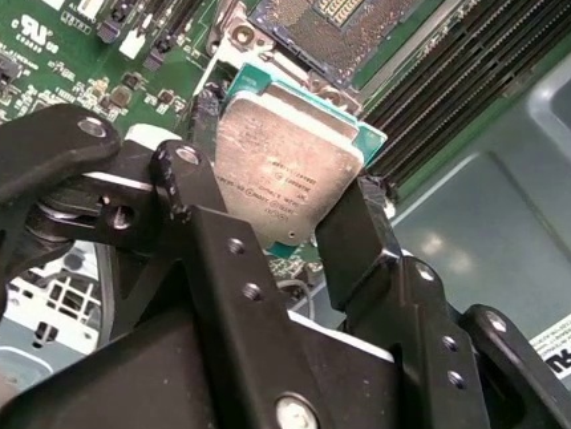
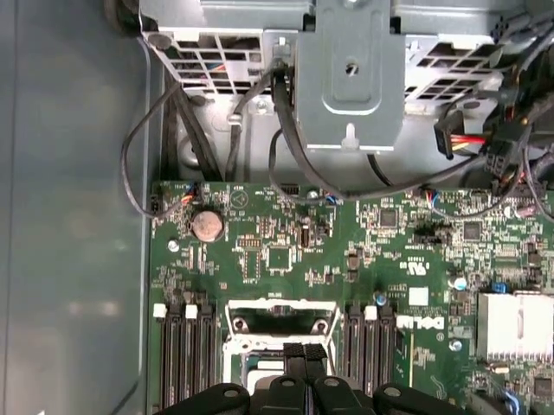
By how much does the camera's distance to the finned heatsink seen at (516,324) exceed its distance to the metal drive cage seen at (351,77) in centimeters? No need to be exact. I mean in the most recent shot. Roughly 7 centimeters.
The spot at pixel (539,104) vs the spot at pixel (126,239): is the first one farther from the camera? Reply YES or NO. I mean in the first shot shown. YES.
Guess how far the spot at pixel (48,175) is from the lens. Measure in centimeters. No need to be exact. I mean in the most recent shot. Roughly 13 centimeters.
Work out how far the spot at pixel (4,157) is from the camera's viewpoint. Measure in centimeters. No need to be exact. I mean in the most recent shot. Roughly 11 centimeters.
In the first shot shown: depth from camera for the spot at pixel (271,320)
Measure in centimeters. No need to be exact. Roughly 8 centimeters.
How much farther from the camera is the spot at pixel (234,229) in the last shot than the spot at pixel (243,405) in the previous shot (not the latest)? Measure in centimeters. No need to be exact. 17 centimeters.
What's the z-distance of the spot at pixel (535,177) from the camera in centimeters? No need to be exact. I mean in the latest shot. Roughly 23 centimeters.
